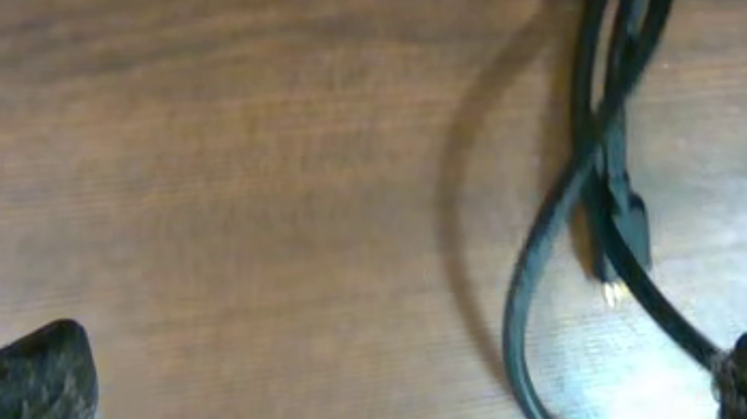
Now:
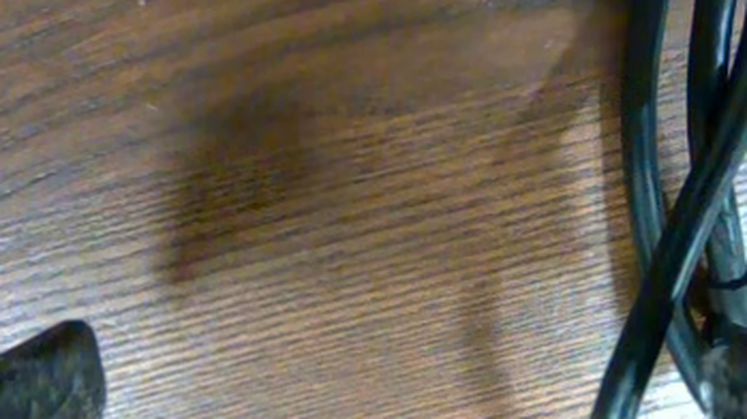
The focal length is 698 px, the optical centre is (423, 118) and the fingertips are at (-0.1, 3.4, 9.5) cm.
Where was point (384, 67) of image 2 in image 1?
[424, 12]
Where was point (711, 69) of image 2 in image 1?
[624, 35]
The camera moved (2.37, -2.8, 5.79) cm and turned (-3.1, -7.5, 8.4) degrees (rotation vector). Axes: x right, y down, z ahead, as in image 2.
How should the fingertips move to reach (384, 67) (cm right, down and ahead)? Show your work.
In image 1: (424, 12)
Lens distortion: small
Corrected for the turn = (424, 12) rotated by (3.1, 7.5, -8.4) degrees = (497, -34)
Shift in x = 497 - 384 = 113 px
Pixels from centre = 497 - 423 = 74 px
Depth = (focal length * move right - pixels from centre * move ahead) / shift = (698 * 2.37 - 74 * 5.79) / 113 = (1654.26 - 428.46) / 113 = 1225.8 / 113 = 10.8 cm
Right of the camera = (x - centre x) * depth / focal length = (384 - 423) * 10.8 / 698 = -0.6 cm
Down from the camera = (y - centre y) * depth / focal length = (67 - 118) * 10.8 / 698 = -0.8 cm
Offset = (right, down, depth) - fingertips = (-0.6, -0.8, 10.8) - (-0.1, 3.4, 9.5) = (-0.5, -4.2, 1.3) cm
Is that point where the fingertips would close? no
